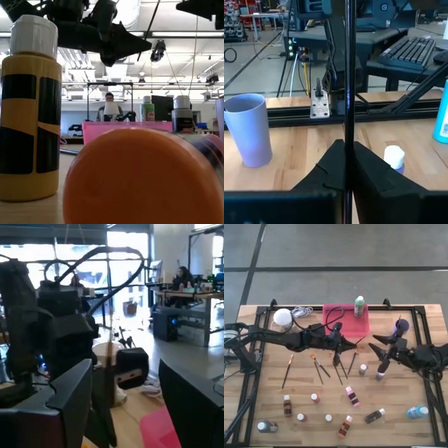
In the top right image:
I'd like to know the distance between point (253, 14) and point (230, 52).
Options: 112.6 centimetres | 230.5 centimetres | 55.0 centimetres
112.6 centimetres
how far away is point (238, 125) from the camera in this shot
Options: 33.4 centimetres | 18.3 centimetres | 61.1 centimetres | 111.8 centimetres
33.4 centimetres
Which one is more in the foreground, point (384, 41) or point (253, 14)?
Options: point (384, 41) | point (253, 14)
point (384, 41)
